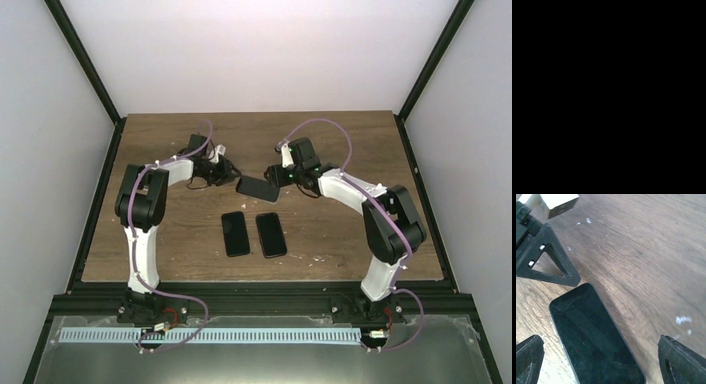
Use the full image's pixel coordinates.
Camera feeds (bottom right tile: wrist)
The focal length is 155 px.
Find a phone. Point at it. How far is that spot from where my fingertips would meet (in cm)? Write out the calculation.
Where the fingertips would meet: at (600, 344), depth ≈ 9.5 cm
Phone: at (591, 340), depth ≈ 19.4 cm
Ahead = object depth - fingertip depth = 19.4 - 9.5 = 9.9 cm
Right of the fingertips ≈ -1.0 cm
Down from the fingertips ≈ 3.1 cm
Total distance = √(ahead² + right² + down²) = √(9.9² + (-1.0)² + 3.1²) = 10.4 cm
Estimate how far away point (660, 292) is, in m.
0.22
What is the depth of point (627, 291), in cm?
22.7
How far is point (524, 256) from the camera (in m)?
0.16
